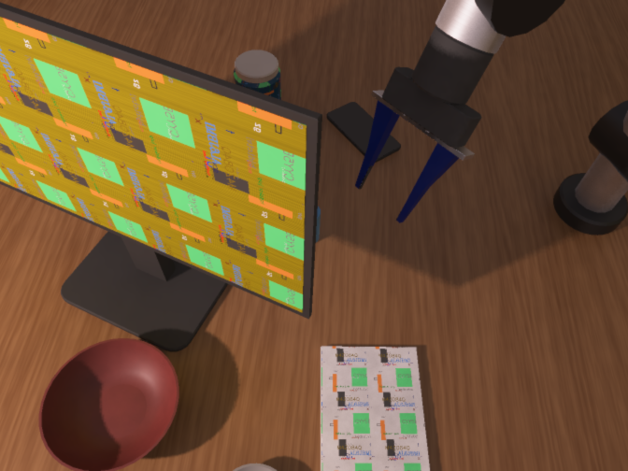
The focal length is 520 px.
### In terms of depth, which comes first from the camera: the point at (588, 291) or the point at (92, 378)?
The point at (92, 378).

### Can you tell me which is farther away, the bowl seen at (108, 406) or the monitor seen at (128, 161)?
The bowl.

### Estimate the camera's range to the phone seen at (359, 128). (in millimetres)
About 999 mm.

### Pick the farther one: the point at (267, 277) or the point at (292, 82).
The point at (292, 82).

